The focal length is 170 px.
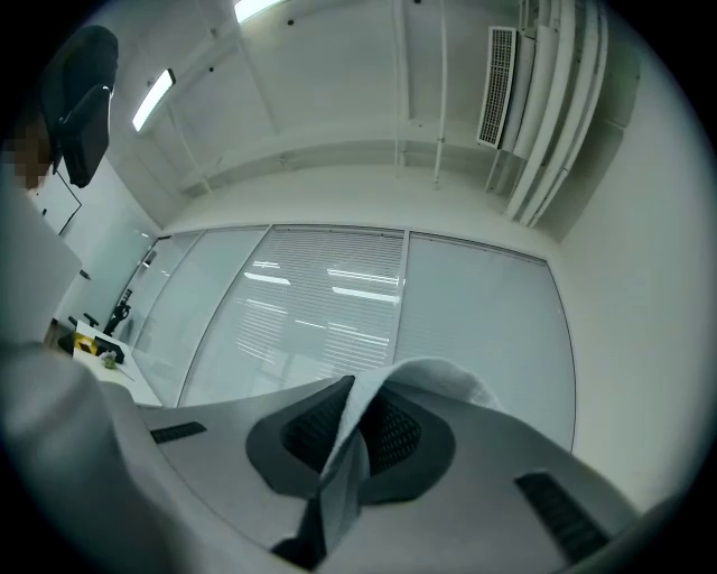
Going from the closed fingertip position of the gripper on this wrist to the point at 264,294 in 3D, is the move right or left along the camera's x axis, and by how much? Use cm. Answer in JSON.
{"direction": "left", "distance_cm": 55.5}

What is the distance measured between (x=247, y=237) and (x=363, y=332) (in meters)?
1.300

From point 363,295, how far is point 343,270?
0.678 feet

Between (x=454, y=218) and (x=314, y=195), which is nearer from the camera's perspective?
(x=454, y=218)

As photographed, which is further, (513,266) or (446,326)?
(513,266)

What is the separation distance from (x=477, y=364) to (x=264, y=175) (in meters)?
3.118

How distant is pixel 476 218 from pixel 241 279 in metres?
1.810

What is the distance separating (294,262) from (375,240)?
55.7 centimetres

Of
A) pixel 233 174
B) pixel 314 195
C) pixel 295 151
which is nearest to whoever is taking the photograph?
pixel 314 195

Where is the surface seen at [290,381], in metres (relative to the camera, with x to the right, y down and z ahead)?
(-0.306, 0.418, 0.692)

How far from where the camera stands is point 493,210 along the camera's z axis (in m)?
1.164

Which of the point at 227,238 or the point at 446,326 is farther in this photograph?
the point at 227,238

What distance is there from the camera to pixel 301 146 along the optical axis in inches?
61.69

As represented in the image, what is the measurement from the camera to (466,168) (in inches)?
57.84

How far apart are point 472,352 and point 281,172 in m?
2.846

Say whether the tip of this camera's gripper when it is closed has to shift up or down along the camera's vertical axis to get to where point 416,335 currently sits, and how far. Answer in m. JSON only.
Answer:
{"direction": "down", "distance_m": 0.157}

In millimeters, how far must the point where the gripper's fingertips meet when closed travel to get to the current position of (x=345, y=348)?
684

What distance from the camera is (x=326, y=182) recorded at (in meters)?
1.616

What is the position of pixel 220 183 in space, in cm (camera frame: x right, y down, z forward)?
(-238.0, -184.7, 216.8)

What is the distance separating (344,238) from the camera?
1.138m

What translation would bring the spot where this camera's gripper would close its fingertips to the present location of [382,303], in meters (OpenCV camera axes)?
(0.132, 0.014, 0.746)

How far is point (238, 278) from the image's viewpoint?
41.46 inches

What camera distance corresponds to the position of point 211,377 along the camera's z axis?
71.0cm

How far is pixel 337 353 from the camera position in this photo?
0.744 metres

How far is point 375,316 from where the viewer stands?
0.818m

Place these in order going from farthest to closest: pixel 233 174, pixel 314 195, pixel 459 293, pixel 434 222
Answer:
pixel 233 174
pixel 314 195
pixel 434 222
pixel 459 293

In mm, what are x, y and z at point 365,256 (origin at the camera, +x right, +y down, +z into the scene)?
(48, -208, 1031)
